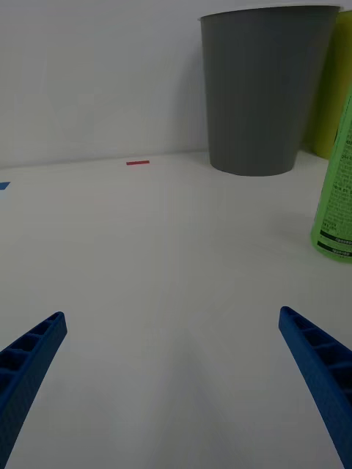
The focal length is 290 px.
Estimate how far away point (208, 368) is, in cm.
18.2
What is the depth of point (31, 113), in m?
0.54
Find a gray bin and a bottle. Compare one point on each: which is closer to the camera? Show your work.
Gray bin: pixel (260, 82), depth ≈ 40.5 cm
Bottle: pixel (331, 230), depth ≈ 27.6 cm
Compare the depths: 27.6 < 40.5
Closer: bottle
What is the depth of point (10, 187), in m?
0.49
